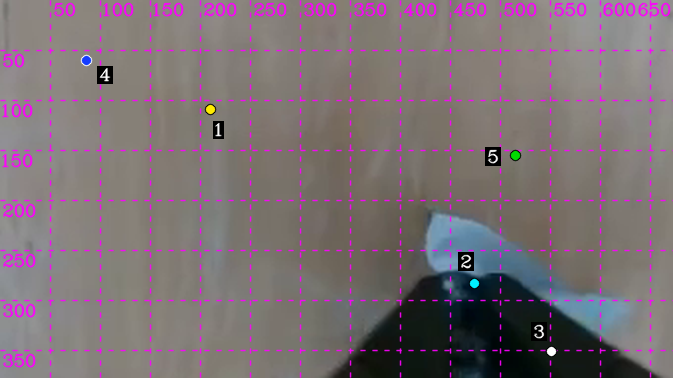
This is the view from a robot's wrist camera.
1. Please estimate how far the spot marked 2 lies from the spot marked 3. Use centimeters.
2.9 centimetres.
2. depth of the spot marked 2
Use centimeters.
10.1 centimetres.
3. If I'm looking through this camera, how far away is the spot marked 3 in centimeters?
7.2 centimetres.
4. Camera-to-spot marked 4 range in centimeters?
10.1 centimetres.
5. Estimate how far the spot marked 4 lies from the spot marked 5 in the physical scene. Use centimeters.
6.7 centimetres.
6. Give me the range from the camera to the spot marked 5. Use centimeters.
9.7 centimetres.
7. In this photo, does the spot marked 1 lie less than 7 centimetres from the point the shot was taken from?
No.
